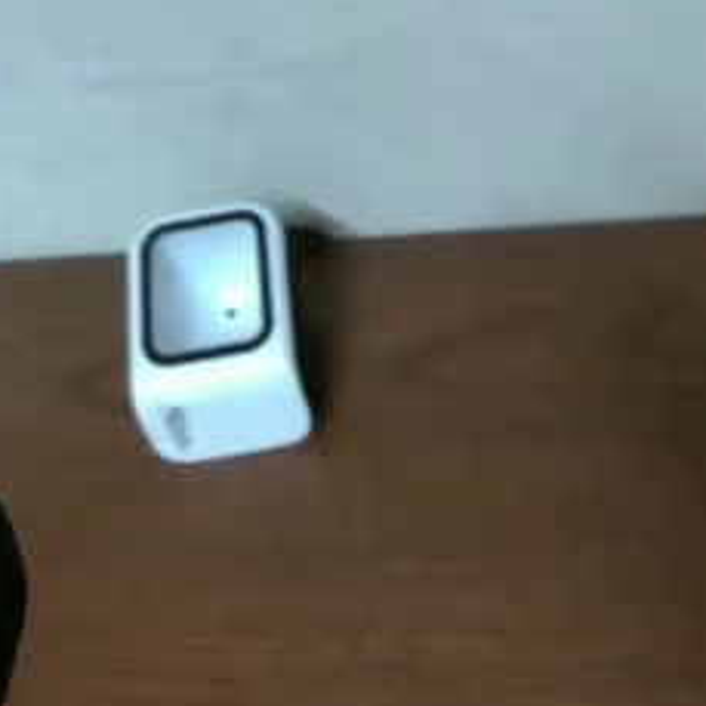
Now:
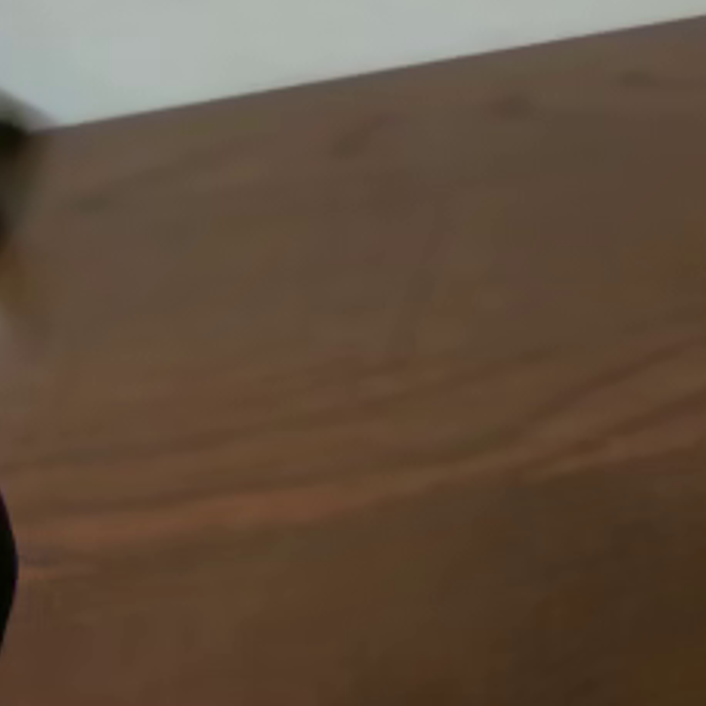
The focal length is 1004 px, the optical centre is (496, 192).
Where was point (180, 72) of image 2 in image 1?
[476, 207]
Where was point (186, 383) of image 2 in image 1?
[510, 648]
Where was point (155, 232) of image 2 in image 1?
[465, 427]
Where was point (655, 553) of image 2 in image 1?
out of view
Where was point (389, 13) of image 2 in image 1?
[683, 179]
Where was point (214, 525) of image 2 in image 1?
out of view
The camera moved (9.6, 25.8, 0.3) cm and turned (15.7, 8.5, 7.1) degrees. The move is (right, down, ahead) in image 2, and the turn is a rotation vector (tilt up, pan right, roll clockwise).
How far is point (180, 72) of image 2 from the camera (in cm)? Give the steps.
In image 1: (476, 207)
Lens distortion: small
Corrected for the turn = (476, 207) rotated by (-15.7, -8.5, -7.1) degrees = (341, 505)
Parallax in y = 505 − 72 = 433 px
Pixels from centre = 505 − 192 = 313 px
Depth = (focal length × move down − pixels from centre × move ahead) / parallax = (1004 × 25.8 − 313 × 0.3) / 433 = (25903.2 − 93.9) / 433 = 25809.3 / 433 = 59.6 cm
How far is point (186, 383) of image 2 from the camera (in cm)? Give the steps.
In image 1: (510, 648)
Lens distortion: small
Corrected for the turn = (510, 648) rotated by (-15.7, -8.5, -7.1) degrees = (435, 1045)
Parallax in y = 1045 − 383 = 662 px
Pixels from centre = 1045 − 192 = 853 px
Depth = (focal length × move down − pixels from centre × move ahead) / parallax = (1004 × 25.8 − 853 × 0.3) / 662 = (25903.2 − 255.9) / 662 = 25647.3 / 662 = 38.7 cm
